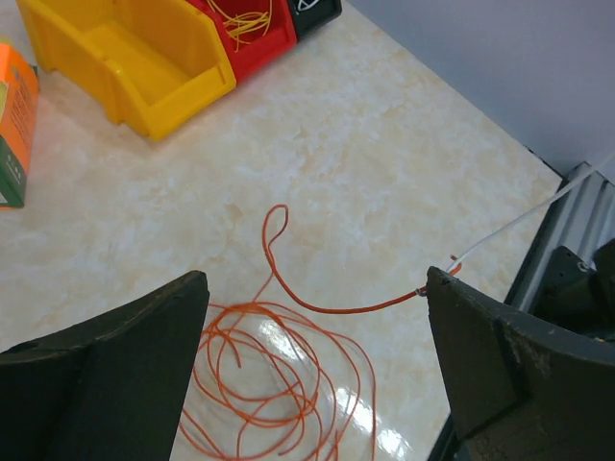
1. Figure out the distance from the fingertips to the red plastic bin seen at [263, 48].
375 millimetres
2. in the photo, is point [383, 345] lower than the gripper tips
yes
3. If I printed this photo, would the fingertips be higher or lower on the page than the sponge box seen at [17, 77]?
lower
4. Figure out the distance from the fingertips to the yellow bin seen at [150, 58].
394 millimetres
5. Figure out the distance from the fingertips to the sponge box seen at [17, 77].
321 millimetres
